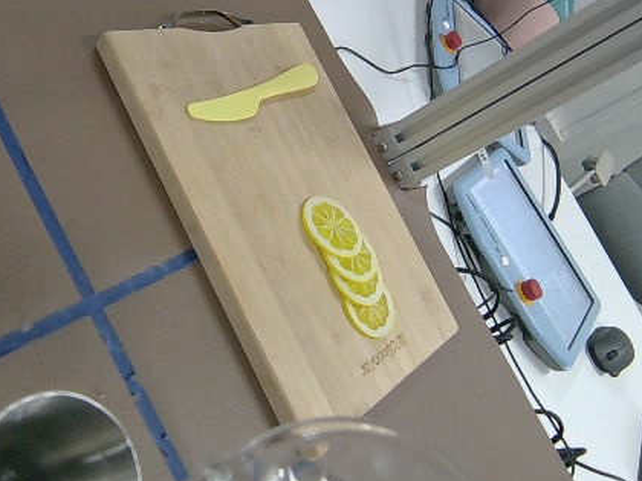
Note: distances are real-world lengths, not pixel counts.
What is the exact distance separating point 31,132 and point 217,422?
22.0cm

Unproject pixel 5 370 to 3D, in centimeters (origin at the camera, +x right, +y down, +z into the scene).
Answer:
(-16.8, 6.9, 37.1)

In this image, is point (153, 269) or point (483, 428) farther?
point (483, 428)

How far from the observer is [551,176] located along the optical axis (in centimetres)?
129.7

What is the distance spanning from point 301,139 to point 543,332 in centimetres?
53.3

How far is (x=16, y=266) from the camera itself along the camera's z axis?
39.6cm

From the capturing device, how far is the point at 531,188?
113.3 centimetres

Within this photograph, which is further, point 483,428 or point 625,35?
point 483,428

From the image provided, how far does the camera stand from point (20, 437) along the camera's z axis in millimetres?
192

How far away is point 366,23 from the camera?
103.6cm

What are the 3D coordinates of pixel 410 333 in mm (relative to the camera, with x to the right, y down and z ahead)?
(75, 79, 609)

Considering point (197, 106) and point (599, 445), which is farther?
point (599, 445)

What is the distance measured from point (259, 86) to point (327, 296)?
0.18m

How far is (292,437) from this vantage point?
0.21 m

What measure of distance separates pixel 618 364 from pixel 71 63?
37.69 inches

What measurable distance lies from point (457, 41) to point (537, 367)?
20.26 inches

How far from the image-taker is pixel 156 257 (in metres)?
0.47

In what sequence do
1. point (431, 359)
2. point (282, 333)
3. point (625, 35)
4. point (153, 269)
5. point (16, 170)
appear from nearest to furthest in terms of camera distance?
point (16, 170) → point (153, 269) → point (282, 333) → point (625, 35) → point (431, 359)

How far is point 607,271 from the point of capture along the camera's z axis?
1.30 meters

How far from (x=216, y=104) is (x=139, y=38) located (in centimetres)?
7.5

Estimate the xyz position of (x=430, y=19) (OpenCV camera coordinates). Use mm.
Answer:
(179, -363, 1152)

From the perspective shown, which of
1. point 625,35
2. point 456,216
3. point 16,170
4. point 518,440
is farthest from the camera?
point 456,216

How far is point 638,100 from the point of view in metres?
2.37
